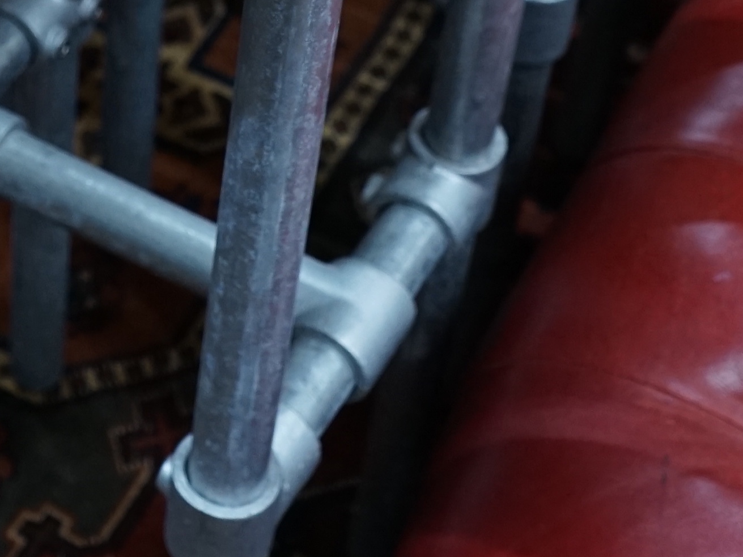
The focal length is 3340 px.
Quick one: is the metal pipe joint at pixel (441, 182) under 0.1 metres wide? yes
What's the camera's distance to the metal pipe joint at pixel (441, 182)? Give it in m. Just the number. 1.55
